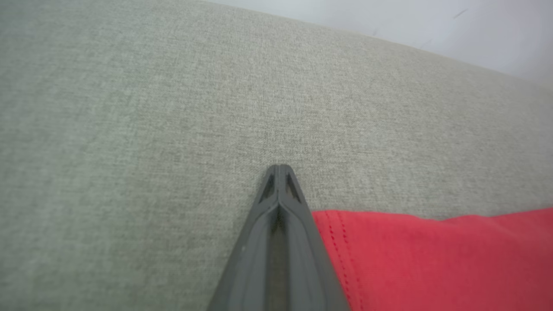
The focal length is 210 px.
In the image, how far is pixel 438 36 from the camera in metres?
0.337

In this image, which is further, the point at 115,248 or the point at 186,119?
the point at 186,119

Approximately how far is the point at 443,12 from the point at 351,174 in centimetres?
37.5

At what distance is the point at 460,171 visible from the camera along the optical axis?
4.18 inches

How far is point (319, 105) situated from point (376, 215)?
2.33 inches

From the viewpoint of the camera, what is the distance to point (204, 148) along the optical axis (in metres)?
0.089

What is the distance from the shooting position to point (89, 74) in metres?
0.098

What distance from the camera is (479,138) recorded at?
0.123m

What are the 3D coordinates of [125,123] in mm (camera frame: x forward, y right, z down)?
(89, -64, -11)

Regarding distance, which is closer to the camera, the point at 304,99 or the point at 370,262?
the point at 370,262

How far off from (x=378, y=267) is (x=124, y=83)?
0.136 metres

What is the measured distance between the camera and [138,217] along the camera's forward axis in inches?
2.90

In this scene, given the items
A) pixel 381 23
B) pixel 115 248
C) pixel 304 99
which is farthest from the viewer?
pixel 381 23

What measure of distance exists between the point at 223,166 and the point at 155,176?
2.6 cm

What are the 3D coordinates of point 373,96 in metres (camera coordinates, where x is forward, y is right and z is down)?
(0.123, 0.058, -0.031)

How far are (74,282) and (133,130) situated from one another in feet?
0.185

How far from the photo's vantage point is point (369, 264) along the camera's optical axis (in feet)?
0.250

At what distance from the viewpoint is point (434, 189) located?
0.098 metres

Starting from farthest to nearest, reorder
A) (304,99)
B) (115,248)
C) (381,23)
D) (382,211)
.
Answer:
1. (381,23)
2. (304,99)
3. (382,211)
4. (115,248)

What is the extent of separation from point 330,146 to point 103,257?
0.096m

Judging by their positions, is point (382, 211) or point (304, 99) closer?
point (382, 211)

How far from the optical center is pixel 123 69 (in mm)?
102

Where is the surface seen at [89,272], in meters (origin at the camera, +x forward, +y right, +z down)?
(0.064, -0.060, 0.040)
